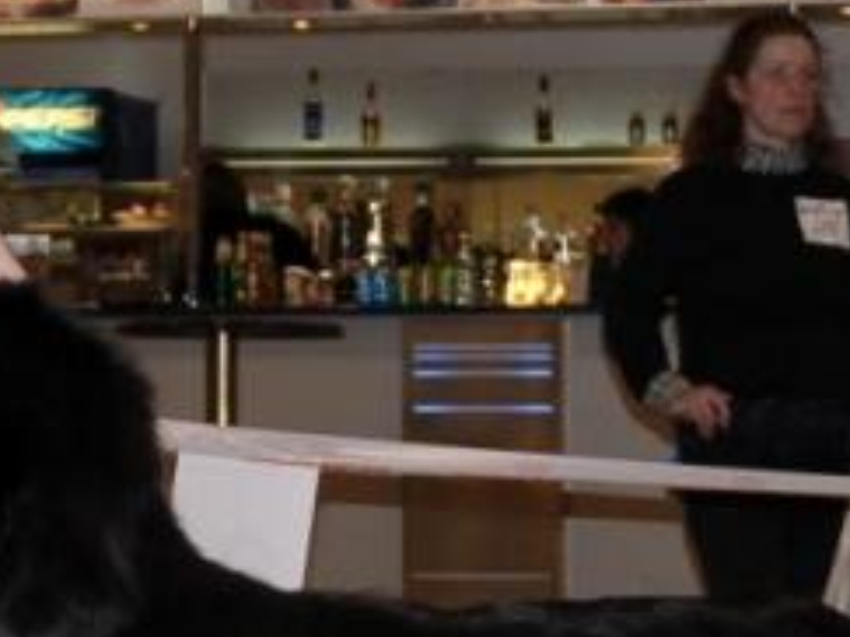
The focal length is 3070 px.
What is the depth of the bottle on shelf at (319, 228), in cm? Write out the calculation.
Edges: (313, 188), (325, 268)
Physical span ≈ 35.6 cm
Apparent span = √((325 - 313)² + (268 - 188)²) = 81 px
Distance from the camera = focal length × physical span / apparent span = 3070 × 35.6 / 81 = 1349.3 cm
